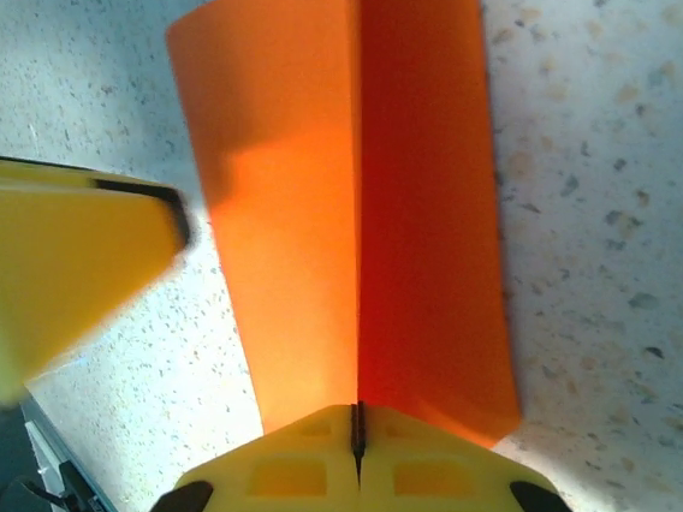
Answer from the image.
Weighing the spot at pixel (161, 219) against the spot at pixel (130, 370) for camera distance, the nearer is the spot at pixel (161, 219).
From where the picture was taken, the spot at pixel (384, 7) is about 8.6 centimeters away.
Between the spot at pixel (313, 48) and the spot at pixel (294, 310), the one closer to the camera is the spot at pixel (313, 48).
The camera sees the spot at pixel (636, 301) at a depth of 7.1 centimeters.
